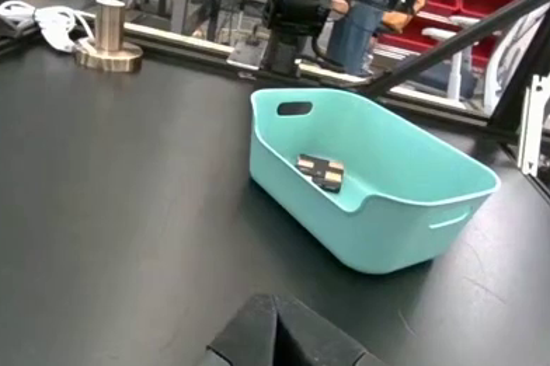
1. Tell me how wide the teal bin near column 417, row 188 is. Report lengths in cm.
For the teal bin near column 417, row 188, the width is 23.0 centimeters.
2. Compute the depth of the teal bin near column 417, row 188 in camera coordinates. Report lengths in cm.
Along the camera's viewing axis, the teal bin near column 417, row 188 is 48.5 centimeters out.
